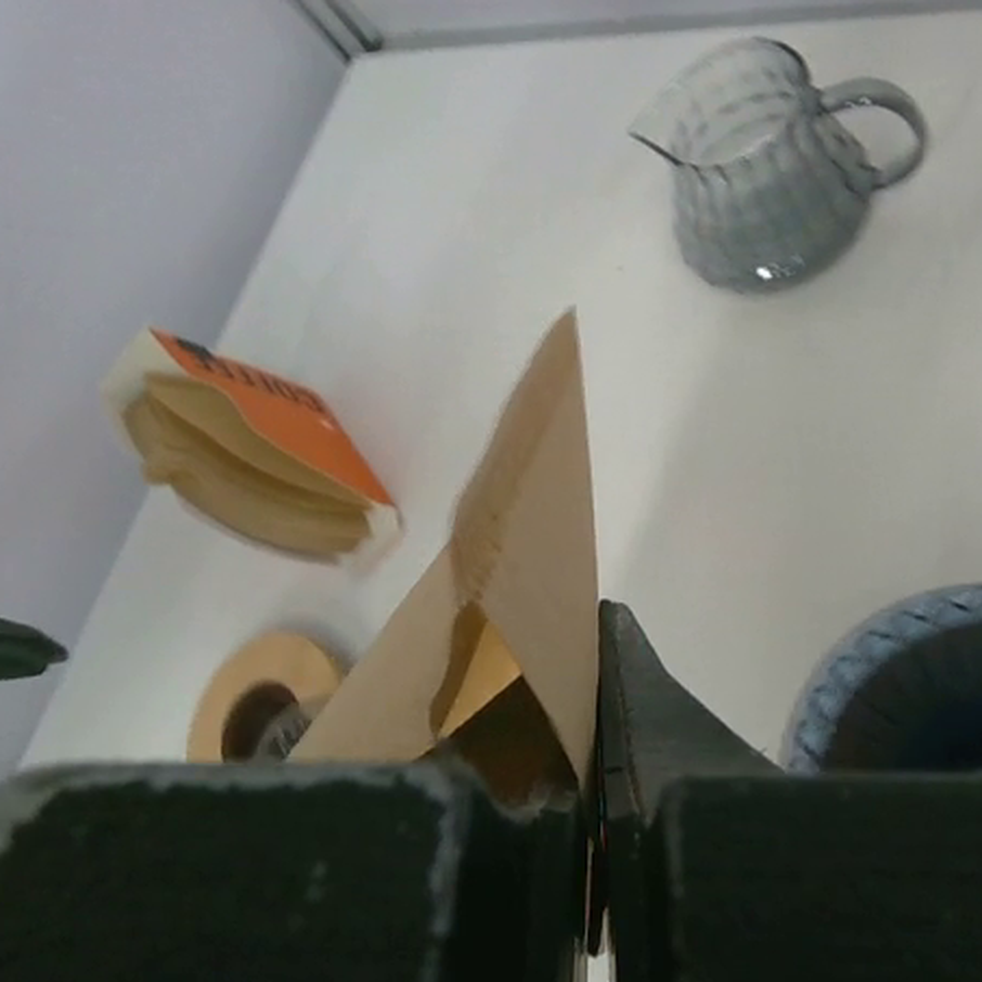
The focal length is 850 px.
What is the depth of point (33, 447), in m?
0.615
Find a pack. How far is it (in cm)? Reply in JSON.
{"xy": [250, 445], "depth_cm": 49.4}
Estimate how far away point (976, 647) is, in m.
0.200
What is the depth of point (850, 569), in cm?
39.7
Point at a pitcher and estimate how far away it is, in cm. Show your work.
Pixel: (768, 163)
Edges: (688, 70), (855, 237)
Apparent span = √((855 − 688)² + (237 − 70)²) = 236 px
Physical span ≈ 11.9 cm
Depth = focal length × physical span ÷ apparent span = 850 × 11.9 ÷ 236 = 42.9 cm
